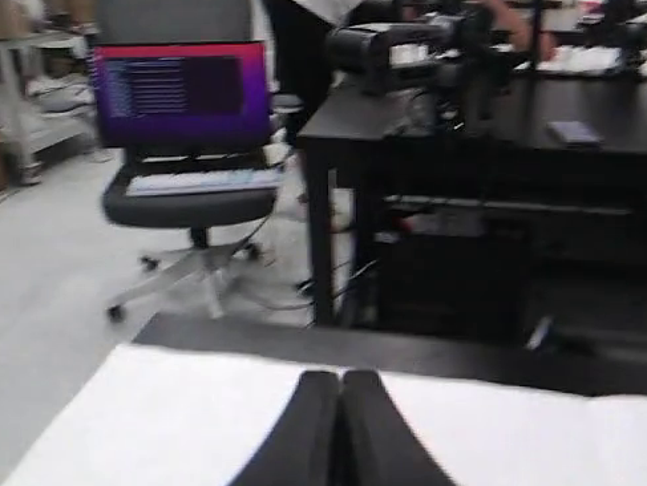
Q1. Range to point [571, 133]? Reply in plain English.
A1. Seen from the camera, point [571, 133] lies at a depth of 102.5 centimetres.

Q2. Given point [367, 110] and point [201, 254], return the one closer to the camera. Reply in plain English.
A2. Comparing how far point [367, 110] and point [201, 254] are from the camera, the nearer is point [367, 110].

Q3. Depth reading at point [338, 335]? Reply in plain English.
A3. Point [338, 335] appears at a camera distance of 60.6 centimetres.

